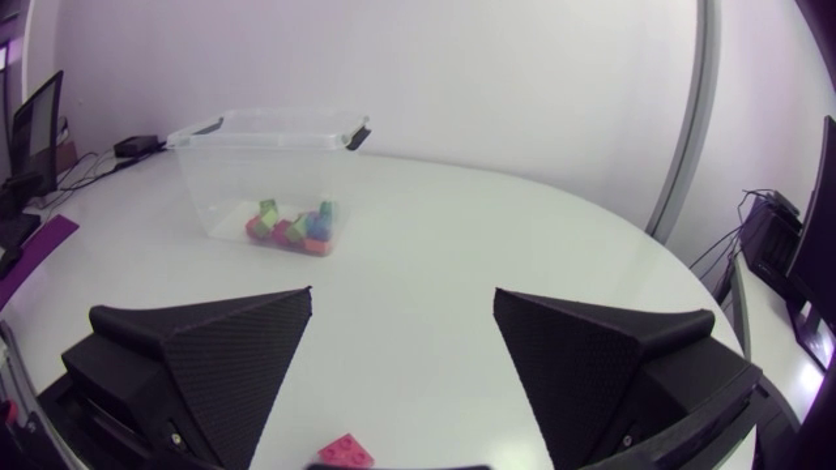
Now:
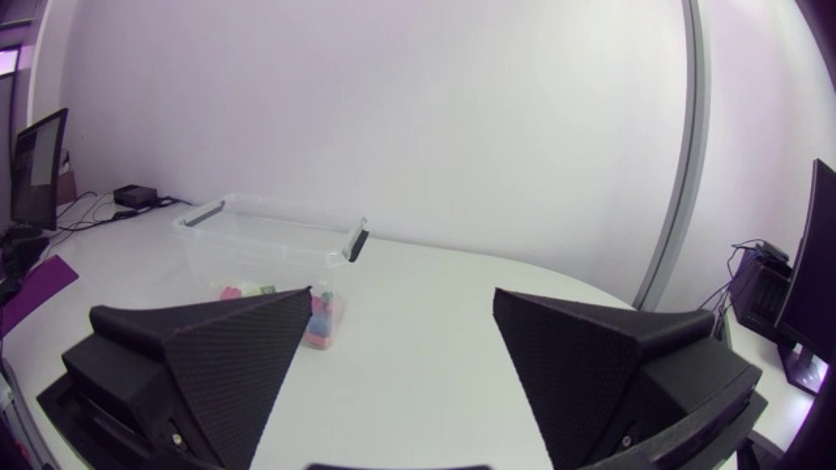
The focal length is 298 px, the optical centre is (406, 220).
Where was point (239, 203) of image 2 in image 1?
[238, 118]
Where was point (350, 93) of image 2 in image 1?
[350, 13]
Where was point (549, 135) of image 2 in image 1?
[555, 53]
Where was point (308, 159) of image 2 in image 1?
[309, 82]
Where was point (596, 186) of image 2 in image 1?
[604, 108]
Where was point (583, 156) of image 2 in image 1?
[590, 77]
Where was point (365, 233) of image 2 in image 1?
[366, 130]
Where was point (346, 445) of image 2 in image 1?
[345, 354]
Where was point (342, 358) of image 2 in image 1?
[343, 263]
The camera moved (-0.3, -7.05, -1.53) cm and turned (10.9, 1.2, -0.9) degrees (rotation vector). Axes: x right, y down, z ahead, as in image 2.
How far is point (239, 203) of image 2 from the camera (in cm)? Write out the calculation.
In image 1: (238, 118)
Lens distortion: too large to triangulate
Depth ≈ 50.4 cm
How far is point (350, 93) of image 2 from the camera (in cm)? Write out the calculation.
In image 1: (350, 13)
Lens distortion: too large to triangulate
Depth ≈ 70.9 cm
